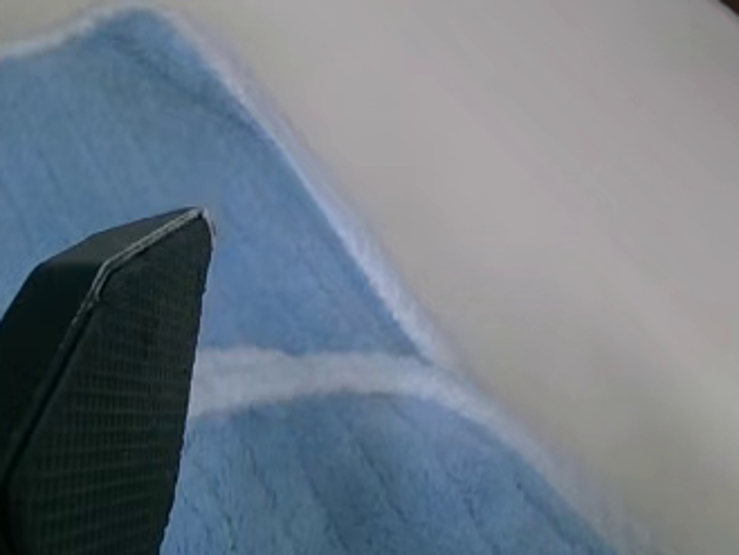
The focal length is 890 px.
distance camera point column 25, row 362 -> roughly 0.068 metres
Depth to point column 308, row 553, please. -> roughly 0.173 metres
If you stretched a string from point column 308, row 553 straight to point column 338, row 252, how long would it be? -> roughly 0.086 metres
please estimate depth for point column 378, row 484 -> roughly 0.187 metres
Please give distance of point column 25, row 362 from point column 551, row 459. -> roughly 0.159 metres
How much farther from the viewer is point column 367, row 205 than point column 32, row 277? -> roughly 0.183 metres
